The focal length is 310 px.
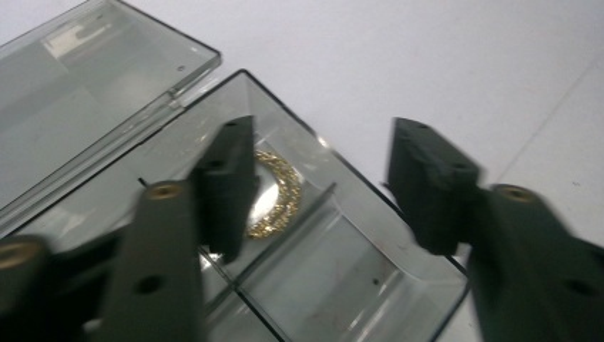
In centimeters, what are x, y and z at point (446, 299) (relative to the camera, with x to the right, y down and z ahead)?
(6.8, 6.0, 14.4)

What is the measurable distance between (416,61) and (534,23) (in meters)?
0.103

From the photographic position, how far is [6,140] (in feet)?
0.497

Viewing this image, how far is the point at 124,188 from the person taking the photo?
14.1 cm

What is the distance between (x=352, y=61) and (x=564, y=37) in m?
0.159

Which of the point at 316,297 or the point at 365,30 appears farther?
the point at 365,30

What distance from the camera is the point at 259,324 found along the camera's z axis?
0.132 metres

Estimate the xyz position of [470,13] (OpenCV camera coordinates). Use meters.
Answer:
(0.121, -0.113, 0.220)

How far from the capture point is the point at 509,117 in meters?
0.187

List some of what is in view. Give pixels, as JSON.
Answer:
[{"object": "clear smoky plastic box", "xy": [335, 271]}, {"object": "gold glittery ring", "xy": [282, 193]}]

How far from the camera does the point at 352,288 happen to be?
142mm

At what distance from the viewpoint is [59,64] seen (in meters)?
0.171

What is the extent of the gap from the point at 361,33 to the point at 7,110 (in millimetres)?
205

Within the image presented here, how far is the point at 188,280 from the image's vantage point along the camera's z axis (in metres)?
0.054

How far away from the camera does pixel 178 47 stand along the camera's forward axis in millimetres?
182

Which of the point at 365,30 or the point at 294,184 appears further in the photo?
the point at 365,30

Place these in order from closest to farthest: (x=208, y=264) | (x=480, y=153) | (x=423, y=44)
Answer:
(x=208, y=264)
(x=480, y=153)
(x=423, y=44)

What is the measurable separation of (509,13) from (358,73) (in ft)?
0.434
